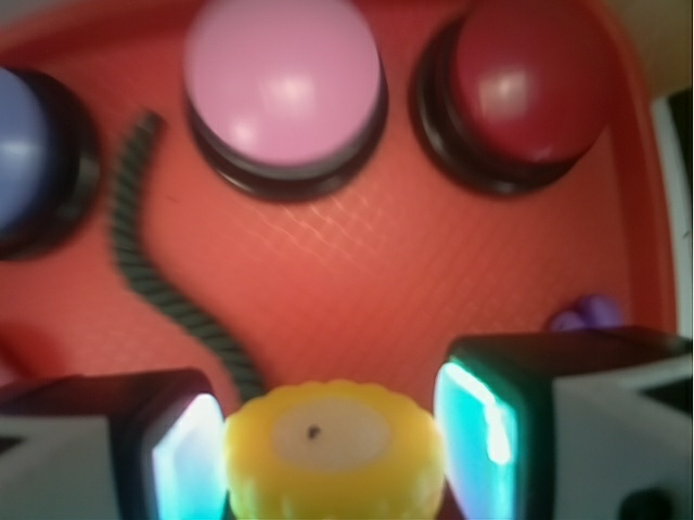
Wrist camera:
[INFO] depth to the red button located at (521, 81): 0.120 metres
[INFO] camera proximity the point at (478, 134) vs the point at (617, 60): the point at (478, 134)
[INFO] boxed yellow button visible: no
[INFO] pink button (x, y): (284, 81)
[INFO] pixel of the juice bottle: can't see any juice bottle
[INFO] 3D dist the point at (130, 242) to the point at (42, 143): 0.050 metres
